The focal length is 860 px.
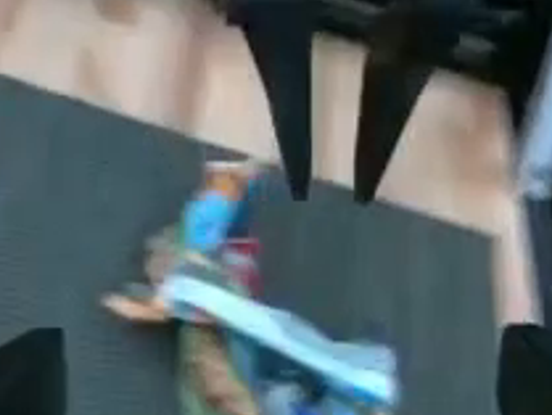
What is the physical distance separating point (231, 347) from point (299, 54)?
7.40 inches

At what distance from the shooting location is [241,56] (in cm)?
62.2

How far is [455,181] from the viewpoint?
615mm

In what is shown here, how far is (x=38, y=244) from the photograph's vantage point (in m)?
0.459

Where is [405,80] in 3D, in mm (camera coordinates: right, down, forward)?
(47, -47, 320)

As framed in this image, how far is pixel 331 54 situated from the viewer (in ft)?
2.164

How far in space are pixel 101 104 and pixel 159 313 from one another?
16.9cm

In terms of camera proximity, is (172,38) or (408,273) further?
(172,38)

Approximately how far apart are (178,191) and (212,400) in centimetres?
14.7

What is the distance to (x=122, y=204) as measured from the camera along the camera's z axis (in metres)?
0.496

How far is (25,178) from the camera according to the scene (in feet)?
1.592

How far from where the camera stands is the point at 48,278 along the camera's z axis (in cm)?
44.8

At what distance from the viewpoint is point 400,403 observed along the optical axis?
477 mm

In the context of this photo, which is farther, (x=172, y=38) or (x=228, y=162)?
(x=172, y=38)

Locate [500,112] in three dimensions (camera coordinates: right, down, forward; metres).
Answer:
(0.174, -0.074, 0.685)

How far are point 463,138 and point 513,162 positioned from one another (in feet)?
0.137

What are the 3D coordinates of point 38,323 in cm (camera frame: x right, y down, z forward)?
(-12.2, 6.0, 43.0)

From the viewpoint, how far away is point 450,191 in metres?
0.607

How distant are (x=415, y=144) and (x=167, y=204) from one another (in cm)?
20.7
